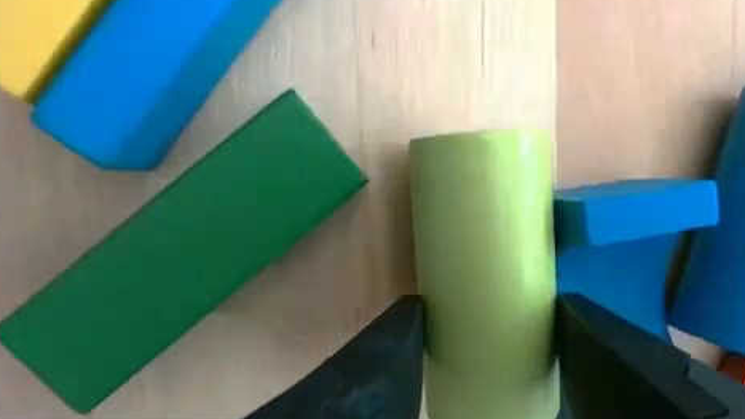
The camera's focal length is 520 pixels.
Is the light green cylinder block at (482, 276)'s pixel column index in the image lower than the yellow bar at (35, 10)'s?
no
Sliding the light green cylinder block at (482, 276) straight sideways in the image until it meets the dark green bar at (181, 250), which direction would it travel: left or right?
left
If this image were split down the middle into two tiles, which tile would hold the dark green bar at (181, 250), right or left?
left
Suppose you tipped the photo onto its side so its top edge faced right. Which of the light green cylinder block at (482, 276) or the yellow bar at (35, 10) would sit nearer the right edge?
the yellow bar
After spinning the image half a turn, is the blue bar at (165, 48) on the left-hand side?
no
